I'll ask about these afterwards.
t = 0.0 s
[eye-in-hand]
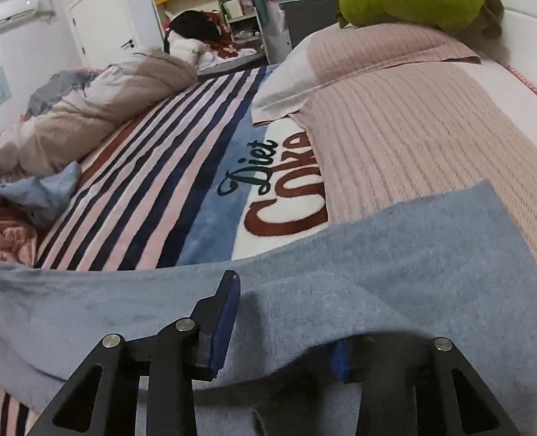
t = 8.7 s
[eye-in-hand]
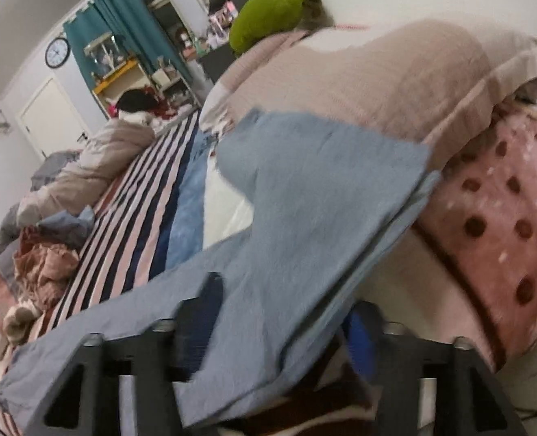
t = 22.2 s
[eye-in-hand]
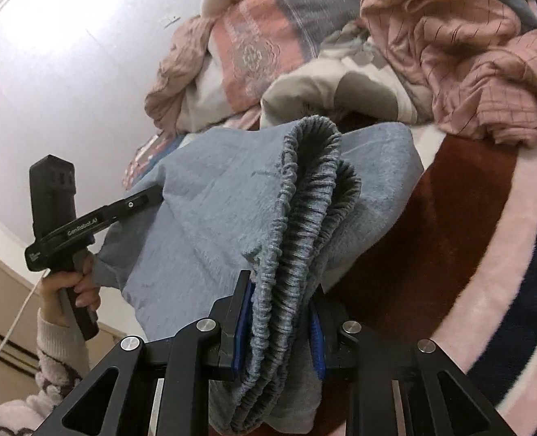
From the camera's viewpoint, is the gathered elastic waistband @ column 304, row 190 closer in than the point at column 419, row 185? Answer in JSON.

{"value": true}

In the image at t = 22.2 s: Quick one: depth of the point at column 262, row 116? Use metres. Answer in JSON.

{"value_m": 0.27}

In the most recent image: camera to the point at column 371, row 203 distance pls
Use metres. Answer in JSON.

{"value_m": 0.12}

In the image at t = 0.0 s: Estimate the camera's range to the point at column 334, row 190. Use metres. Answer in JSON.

{"value_m": 0.23}

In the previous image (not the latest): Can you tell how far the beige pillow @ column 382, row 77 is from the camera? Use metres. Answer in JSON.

{"value_m": 0.17}

